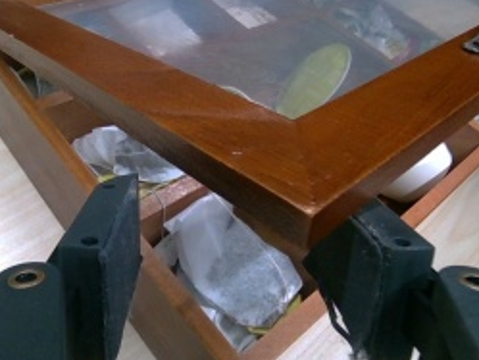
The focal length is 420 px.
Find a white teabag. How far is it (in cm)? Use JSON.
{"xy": [241, 274], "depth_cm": 15.6}
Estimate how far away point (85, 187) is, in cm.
14.6
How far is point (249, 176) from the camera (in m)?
0.074
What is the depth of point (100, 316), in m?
0.076
